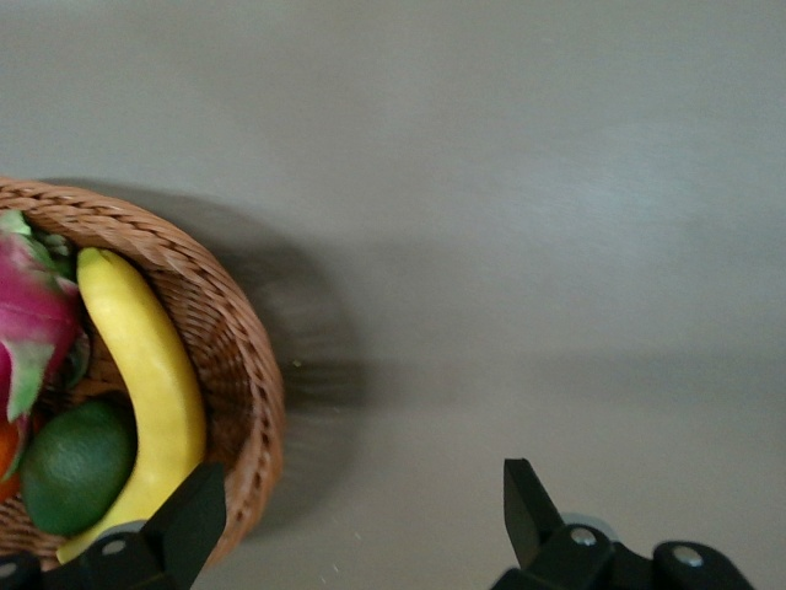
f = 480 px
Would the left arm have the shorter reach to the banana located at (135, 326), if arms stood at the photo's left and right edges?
yes

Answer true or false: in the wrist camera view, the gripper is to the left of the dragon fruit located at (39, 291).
false

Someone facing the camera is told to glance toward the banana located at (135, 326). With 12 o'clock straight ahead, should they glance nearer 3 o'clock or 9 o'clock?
3 o'clock

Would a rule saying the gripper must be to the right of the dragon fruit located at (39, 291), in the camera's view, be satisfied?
yes

